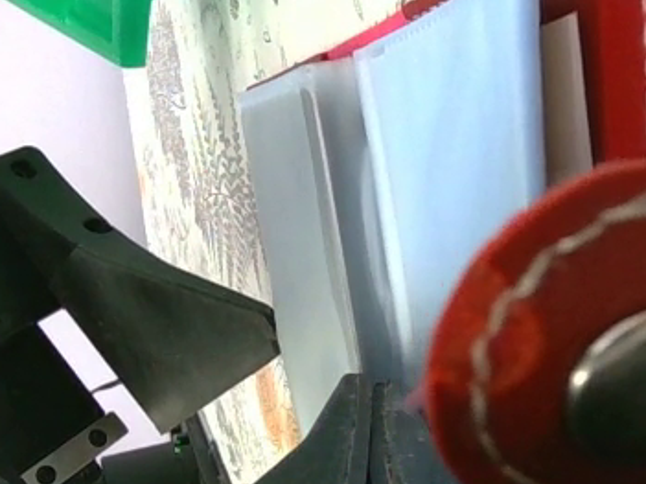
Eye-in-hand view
Q: How much further from the camera does the spot at (115, 221) appear to be than the spot at (641, 297)? Use inches.
A: 28.6 inches
Q: Please report the distance between the lens and the spot at (271, 43). Use inches.
A: 8.6 inches
Q: From this vantage point, how far off is the spot at (413, 113)? Use inches.
A: 4.4 inches
